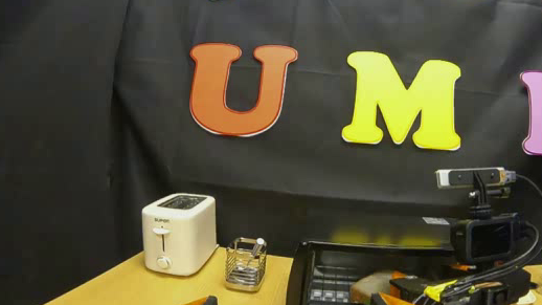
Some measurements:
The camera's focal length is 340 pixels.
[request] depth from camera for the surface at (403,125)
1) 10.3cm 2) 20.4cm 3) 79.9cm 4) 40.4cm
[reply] 3
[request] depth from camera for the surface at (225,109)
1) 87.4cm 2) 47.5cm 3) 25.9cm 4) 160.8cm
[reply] 1
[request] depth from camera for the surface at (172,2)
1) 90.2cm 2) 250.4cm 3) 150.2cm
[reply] 1
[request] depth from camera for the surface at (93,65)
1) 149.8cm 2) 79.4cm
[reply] 2
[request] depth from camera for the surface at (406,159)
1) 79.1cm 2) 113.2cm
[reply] 1
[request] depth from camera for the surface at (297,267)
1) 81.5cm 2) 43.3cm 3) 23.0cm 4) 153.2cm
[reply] 2
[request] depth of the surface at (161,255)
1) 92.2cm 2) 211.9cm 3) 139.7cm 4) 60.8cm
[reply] 4
